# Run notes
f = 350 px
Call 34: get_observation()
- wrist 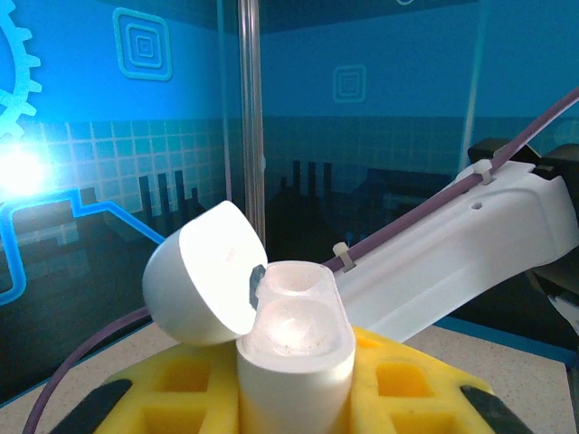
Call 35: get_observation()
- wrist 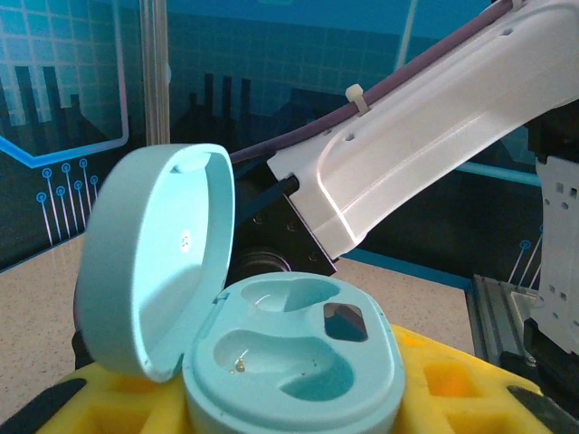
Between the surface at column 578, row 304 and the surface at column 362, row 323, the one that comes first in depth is the surface at column 362, row 323.
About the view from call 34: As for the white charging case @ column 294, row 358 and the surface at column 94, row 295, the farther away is the surface at column 94, row 295.
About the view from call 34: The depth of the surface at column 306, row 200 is 88 centimetres.
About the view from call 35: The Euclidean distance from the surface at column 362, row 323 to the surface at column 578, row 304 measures 31 centimetres.
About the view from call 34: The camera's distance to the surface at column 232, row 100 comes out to 85 centimetres.
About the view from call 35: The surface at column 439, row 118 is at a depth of 17 centimetres.
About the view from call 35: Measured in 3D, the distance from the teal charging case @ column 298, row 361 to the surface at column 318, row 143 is 13 centimetres.
